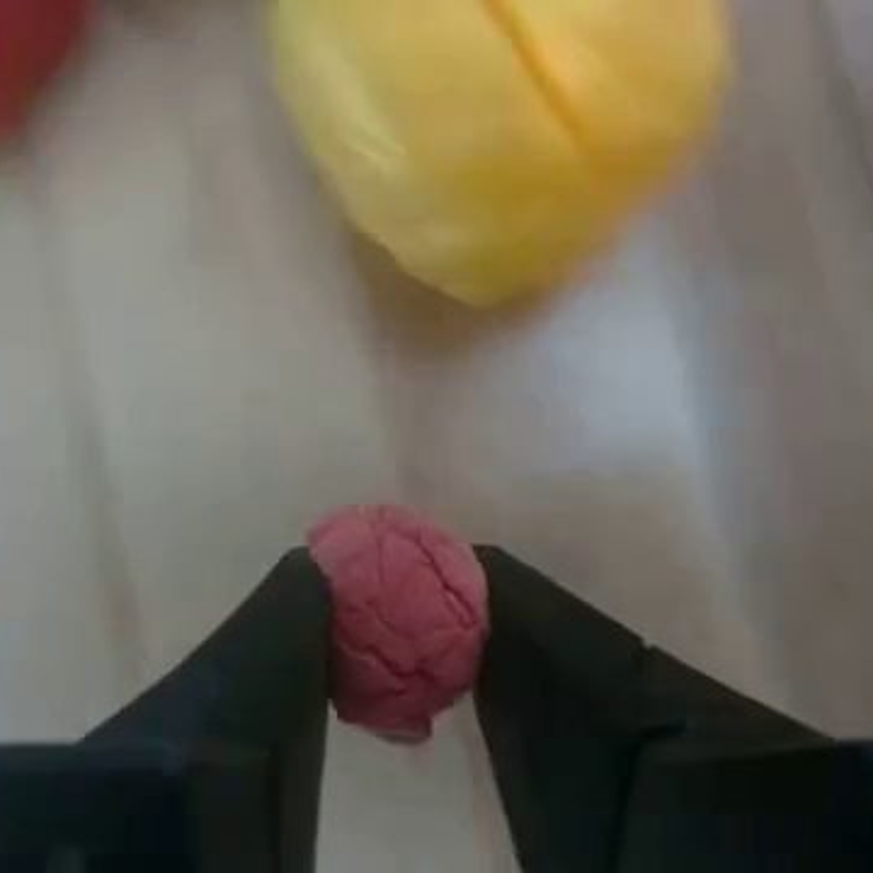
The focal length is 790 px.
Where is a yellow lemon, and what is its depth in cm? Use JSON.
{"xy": [498, 117], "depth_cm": 7.9}
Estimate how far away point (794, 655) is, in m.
0.11
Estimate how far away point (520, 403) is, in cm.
11.7
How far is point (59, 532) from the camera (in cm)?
12.2
